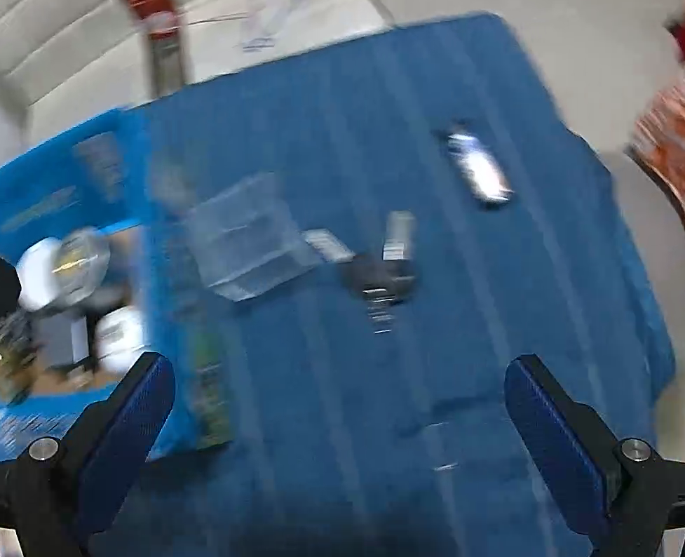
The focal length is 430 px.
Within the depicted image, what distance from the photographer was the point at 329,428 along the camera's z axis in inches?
12.03

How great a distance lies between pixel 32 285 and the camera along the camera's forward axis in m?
0.317

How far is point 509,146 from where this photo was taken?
328 mm

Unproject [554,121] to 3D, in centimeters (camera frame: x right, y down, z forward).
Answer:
(18.7, -13.3, 32.6)

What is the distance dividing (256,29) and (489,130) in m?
0.650

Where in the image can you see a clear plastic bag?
(246, 234)

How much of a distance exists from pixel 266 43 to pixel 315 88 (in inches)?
19.56

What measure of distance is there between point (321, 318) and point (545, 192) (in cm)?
20.4

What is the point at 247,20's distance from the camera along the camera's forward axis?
77.7 centimetres

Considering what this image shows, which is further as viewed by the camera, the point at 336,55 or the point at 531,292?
the point at 336,55

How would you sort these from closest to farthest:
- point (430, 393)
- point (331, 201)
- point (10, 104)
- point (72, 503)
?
point (72, 503) → point (430, 393) → point (331, 201) → point (10, 104)

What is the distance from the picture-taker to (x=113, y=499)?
75mm

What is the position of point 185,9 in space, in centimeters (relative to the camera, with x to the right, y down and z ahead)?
(-37.2, -62.3, 82.3)

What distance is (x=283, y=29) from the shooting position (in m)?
0.753

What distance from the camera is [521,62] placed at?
1.121ft

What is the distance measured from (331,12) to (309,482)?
2.672ft

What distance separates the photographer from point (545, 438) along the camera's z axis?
0.087 m
